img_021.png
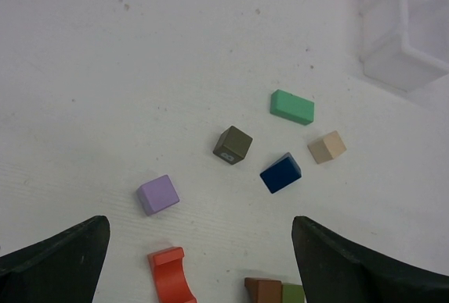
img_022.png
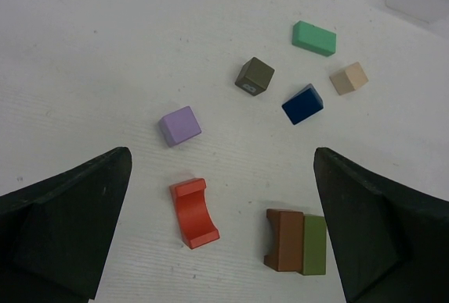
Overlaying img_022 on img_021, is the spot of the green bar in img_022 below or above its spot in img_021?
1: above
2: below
1
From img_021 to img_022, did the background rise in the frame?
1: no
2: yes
2
